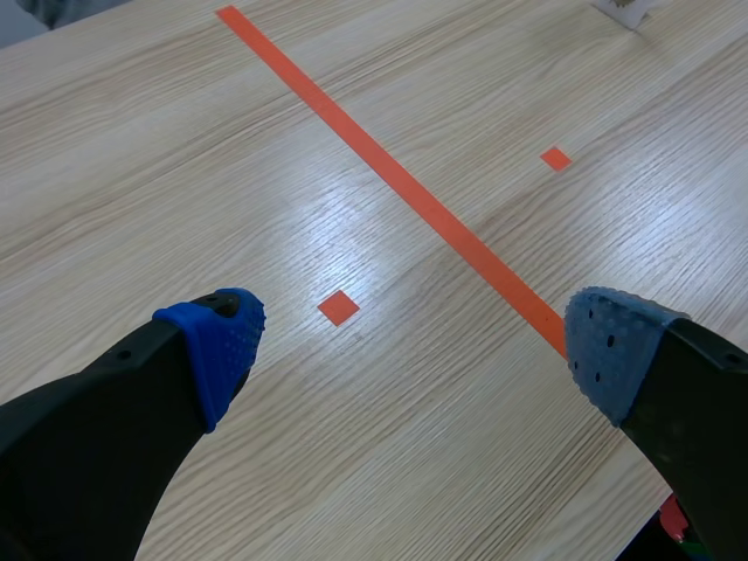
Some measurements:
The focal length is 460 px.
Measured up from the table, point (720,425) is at 20 cm.
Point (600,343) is 18 cm above the table.
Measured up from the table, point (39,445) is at 21 cm.
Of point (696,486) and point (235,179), point (235,179) is lower.
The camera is 28 cm above the table.
